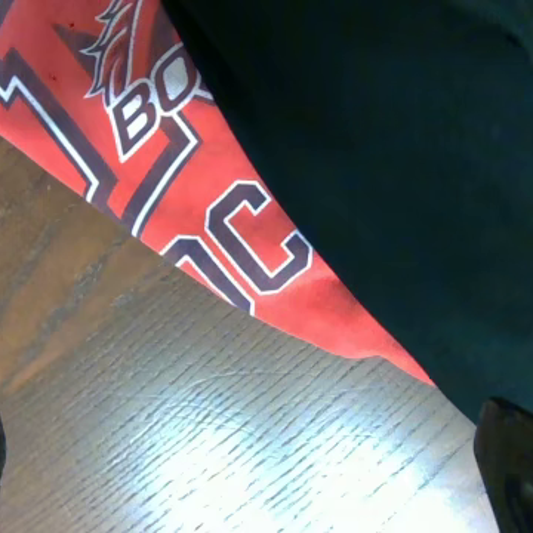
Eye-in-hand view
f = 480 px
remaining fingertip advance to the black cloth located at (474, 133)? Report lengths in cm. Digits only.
13.3

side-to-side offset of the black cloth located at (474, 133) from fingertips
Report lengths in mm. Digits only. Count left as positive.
-99

